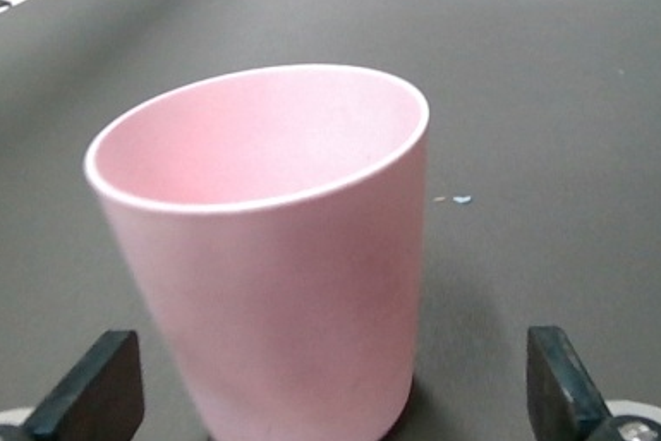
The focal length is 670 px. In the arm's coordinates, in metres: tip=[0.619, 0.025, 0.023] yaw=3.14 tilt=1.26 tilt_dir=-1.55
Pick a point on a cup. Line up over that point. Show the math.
Cup: pixel (263, 270)
Spot straight below the gripper: (347, 425)
Offset right in the image ≈ -0.006 m
Offset up in the image ≈ -0.025 m, ignoring height (the point only appears above the landing spot because of the viewpoint)
Image right, in the arm's axes = (cos(yaw), sin(yaw)) = (cos(3.14), sin(3.14)) = (-1.000, 0.002)
Image up, in the arm's axes = (-sin(yaw), cos(yaw)) = (-0.002, -1.000)
Move = offset right × image right + offset up × image up = -0.006 × (-1.000, 0.002) + (-0.025) × (-0.002, -1.000) = (0.006, 0.025) m
Target = tip + move = (0.619, 0.025) + (0.006, 0.025) = (0.625, 0.050) m
Length of the move = √(0.006² + 0.025²) = 0.026 m
Already lined up (within 0.02 m)? 0.026 ≥ 0.02, so no
